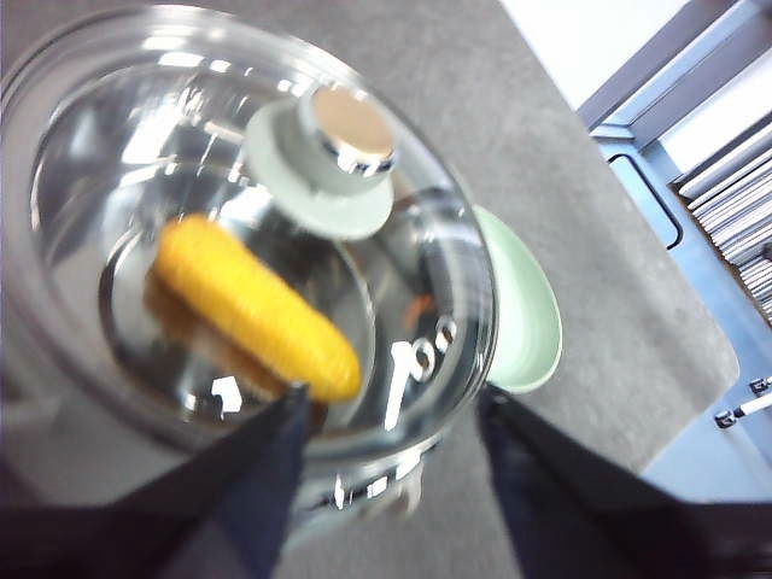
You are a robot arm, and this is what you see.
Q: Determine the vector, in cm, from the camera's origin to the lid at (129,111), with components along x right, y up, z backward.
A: [-13.2, 8.9, -27.4]
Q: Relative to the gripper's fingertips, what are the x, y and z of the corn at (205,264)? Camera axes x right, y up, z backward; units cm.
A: [-9.9, 4.0, -15.4]
